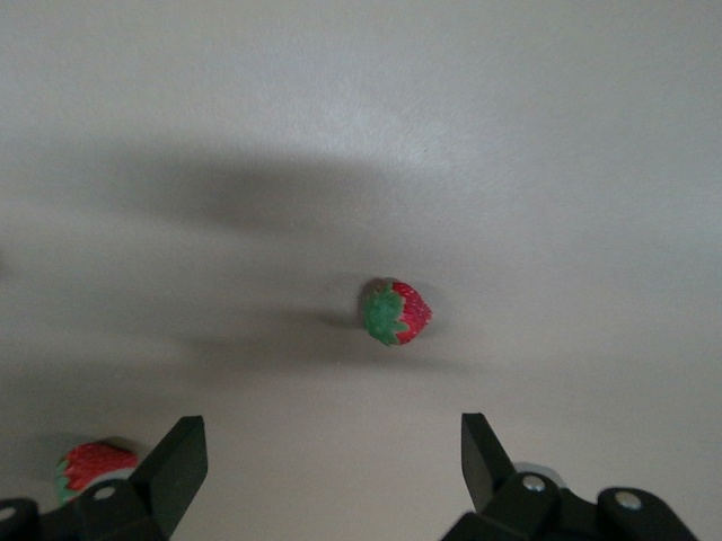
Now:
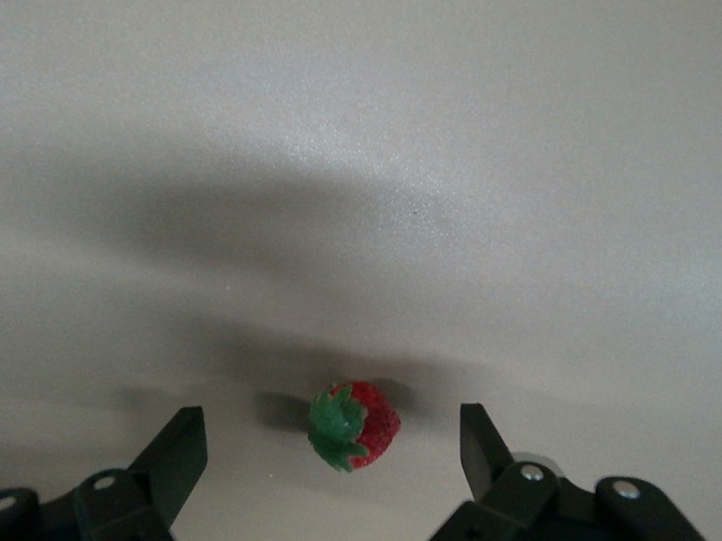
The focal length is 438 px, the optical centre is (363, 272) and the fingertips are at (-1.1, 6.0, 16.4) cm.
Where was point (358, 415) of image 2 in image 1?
[399, 303]
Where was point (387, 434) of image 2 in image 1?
[421, 319]
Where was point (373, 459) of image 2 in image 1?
[414, 334]
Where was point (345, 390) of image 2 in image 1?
[388, 287]
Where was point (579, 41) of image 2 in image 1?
out of view
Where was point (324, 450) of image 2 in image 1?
[373, 329]
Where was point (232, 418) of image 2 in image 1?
[291, 323]
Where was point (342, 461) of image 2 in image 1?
[389, 336]
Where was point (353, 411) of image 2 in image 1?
[395, 301]
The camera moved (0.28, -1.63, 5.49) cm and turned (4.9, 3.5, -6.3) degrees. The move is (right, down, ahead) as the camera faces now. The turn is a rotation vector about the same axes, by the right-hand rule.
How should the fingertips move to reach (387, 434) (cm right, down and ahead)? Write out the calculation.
In image 1: (421, 319)
Lens distortion: small
Without the rotation = (421, 319) rotated by (-4.9, -3.5, 6.3) degrees = (387, 362)
Disparity in y = 362 - 434 = -72 px
Pixels from centre = 362 - 272 = 90 px
Depth = (focal length * move down - pixels from centre * move ahead) / disparity = (438 * (-1.63) - 90 * 5.49) / (-72) = (-713.94 - 494.1) / (-72) = -1208.04 / (-72) = 16.8 cm
Right of the camera = (x - centre x) * depth / focal length = (387 - 363) * 16.8 / 438 = 0.9 cm
Down from the camera = (y - centre y) * depth / focal length = (434 - 272) * 16.8 / 438 = 6.2 cm
From the fingertips = (right, down, depth) - fingertips = (0.9, 6.2, 16.8) - (-1.1, 6.0, 16.4) = (2.0, 0.2, 0.4) cm
Between the fingers? yes
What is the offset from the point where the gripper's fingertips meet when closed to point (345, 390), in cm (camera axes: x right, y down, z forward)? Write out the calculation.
In image 1: (388, 287)
Lens distortion: small
Without the rotation = (388, 287) rotated by (-4.9, -3.5, 6.3) degrees = (357, 326)
Disparity in y = 326 - 390 = -64 px
Pixels from centre = 326 - 272 = 54 px
Depth = (focal length * move down - pixels from centre * move ahead) / disparity = (438 * (-1.63) - 54 * 5.49) / (-64) = (-713.94 - 296.46) / (-64) = -1010.4 / (-64) = 15.8 cm
Right of the camera = (x - centre x) * depth / focal length = (345 - 363) * 15.8 / 438 = -0.6 cm
Down from the camera = (y - centre y) * depth / focal length = (390 - 272) * 15.8 / 438 = 4.3 cm
From the fingertips = (right, down, depth) - fingertips = (-0.6, 4.3, 15.8) - (-1.1, 6.0, 16.4) = (0.5, -1.7, -0.6) cm
Between the fingers? maybe
